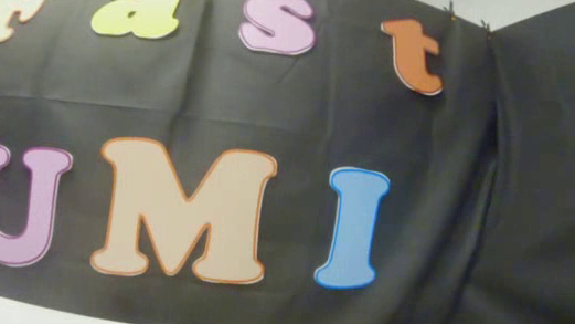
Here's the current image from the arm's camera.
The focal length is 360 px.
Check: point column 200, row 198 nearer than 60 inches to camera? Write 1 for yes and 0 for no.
1

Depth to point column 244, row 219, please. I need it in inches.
~27.8 inches

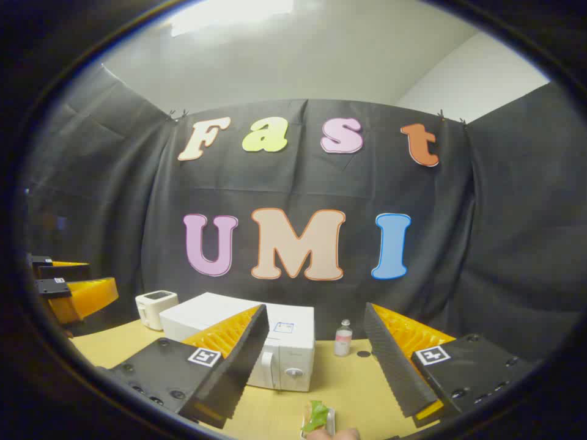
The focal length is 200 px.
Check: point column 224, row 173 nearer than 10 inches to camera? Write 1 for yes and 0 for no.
0

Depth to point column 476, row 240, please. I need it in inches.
~23.7 inches

